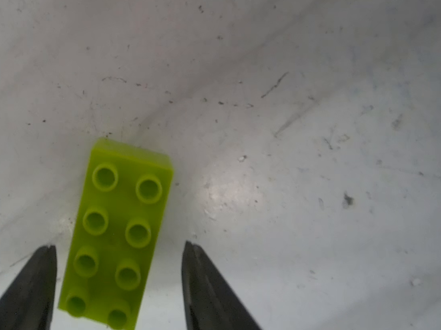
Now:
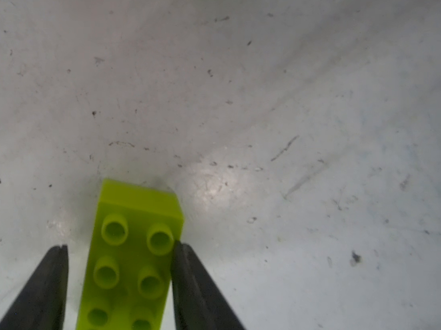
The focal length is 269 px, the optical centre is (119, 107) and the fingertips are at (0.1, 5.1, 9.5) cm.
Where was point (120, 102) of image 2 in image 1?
[113, 37]
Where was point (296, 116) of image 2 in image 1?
[286, 52]
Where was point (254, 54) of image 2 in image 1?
out of view
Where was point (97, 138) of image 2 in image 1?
[90, 73]
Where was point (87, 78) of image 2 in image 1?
[82, 14]
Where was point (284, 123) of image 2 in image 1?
[274, 59]
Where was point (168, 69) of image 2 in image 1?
[160, 5]
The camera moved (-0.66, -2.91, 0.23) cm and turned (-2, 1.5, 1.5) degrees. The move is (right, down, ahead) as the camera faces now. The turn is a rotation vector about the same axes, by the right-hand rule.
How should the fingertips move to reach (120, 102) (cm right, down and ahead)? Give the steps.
Match in image 1: (113, 37)
Lens distortion: small
Corrected for the turn = (113, 37) rotated by (2, -1.5, -1.5) degrees = (104, 27)
Shift in y = 27 - 102 = -75 px
Pixels from centre = 27 - 107 = -80 px
Depth = (focal length * move down - pixels from centre * move ahead) / shift = (269 * (-2.91) - (-80) * 0.23) / (-75) = (-782.79 - (-18.4)) / (-75) = -764.39 / (-75) = 10.2 cm
Right of the camera = (x - centre x) * depth / focal length = (120 - 119) * 10.2 / 269 = 0.0 cm
Down from the camera = (y - centre y) * depth / focal length = (102 - 107) * 10.2 / 269 = -0.2 cm
Offset = (right, down, depth) - fingertips = (0.0, -0.2, 10.2) - (0.1, 5.1, 9.5) = (-0.1, -5.3, 0.7) cm
Would the fingertips close on that exact spot? no
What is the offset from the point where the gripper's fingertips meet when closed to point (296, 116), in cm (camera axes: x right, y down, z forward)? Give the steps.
Match in image 1: (286, 52)
Lens distortion: small
Corrected for the turn = (286, 52) rotated by (2, -1.5, -1.5) degrees = (276, 39)
Shift in y = 39 - 116 = -77 px
Pixels from centre = 39 - 107 = -68 px
Depth = (focal length * move down - pixels from centre * move ahead) / shift = (269 * (-2.91) - (-68) * 0.23) / (-77) = (-782.79 - (-15.64)) / (-77) = -767.15 / (-77) = 10.0 cm
Right of the camera = (x - centre x) * depth / focal length = (296 - 119) * 10.0 / 269 = 6.6 cm
Down from the camera = (y - centre y) * depth / focal length = (116 - 107) * 10.0 / 269 = 0.3 cm
Offset = (right, down, depth) - fingertips = (6.6, 0.3, 10.0) - (0.1, 5.1, 9.5) = (6.5, -4.8, 0.5) cm
Would the fingertips close on that exact spot? no
